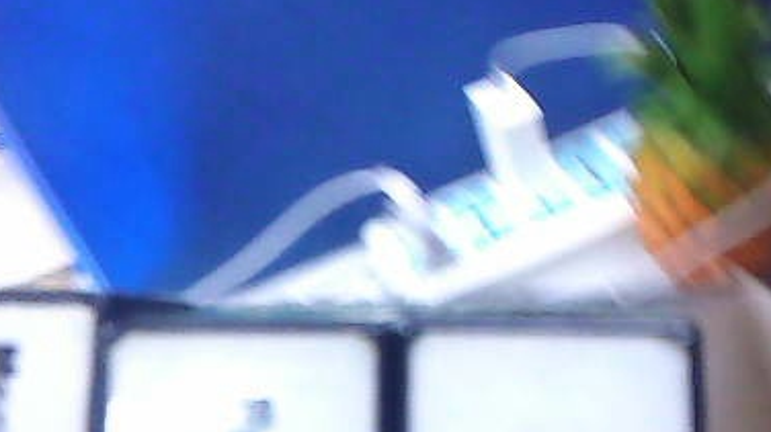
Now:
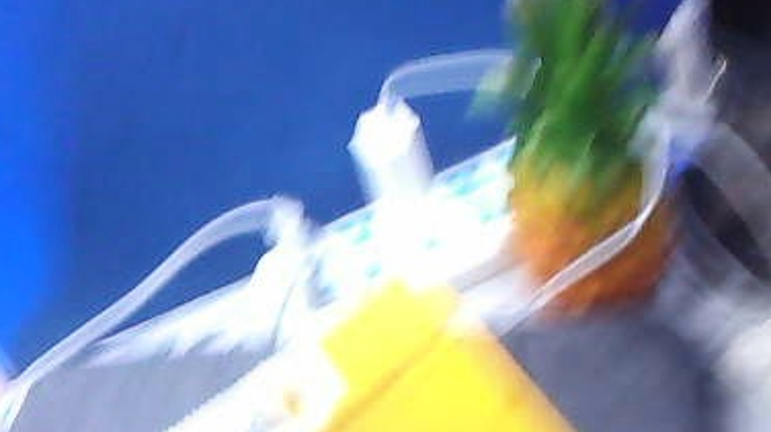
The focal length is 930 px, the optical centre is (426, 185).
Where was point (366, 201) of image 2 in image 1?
[474, 168]
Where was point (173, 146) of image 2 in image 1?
[287, 110]
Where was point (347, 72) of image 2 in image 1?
[460, 39]
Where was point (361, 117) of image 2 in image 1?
[467, 87]
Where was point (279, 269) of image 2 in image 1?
[387, 235]
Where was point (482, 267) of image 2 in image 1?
[599, 236]
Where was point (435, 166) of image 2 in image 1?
[549, 135]
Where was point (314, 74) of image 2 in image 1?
[427, 41]
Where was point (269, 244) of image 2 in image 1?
[378, 211]
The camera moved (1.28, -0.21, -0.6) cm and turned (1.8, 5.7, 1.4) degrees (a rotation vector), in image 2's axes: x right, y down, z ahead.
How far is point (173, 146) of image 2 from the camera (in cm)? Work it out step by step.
In image 1: (287, 110)
Lens distortion: small
Without the rotation = (287, 110) rotated by (-1.8, -5.7, -1.4) degrees = (190, 143)
Shift in x = 190 - 173 = 17 px
Pixels from centre = 190 - 426 = -236 px
Depth = (focal length × move right - pixels from centre × move ahead) / shift = (930 × 1.28 - (-236) × (-0.6)) / 17 = (1190.4 - 141.6) / 17 = 1048.8 / 17 = 61.7 cm
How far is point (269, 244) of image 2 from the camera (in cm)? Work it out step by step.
In image 1: (378, 211)
Lens distortion: small
Without the rotation = (378, 211) rotated by (-1.8, -5.7, -1.4) degrees = (285, 243)
Shift in x = 285 - 269 = 16 px
Pixels from centre = 285 - 426 = -141 px
Depth = (focal length × move right - pixels from centre × move ahead) / shift = (930 × 1.28 - (-141) × (-0.6)) / 16 = (1190.4 - 84.6) / 16 = 1105.8 / 16 = 69.1 cm
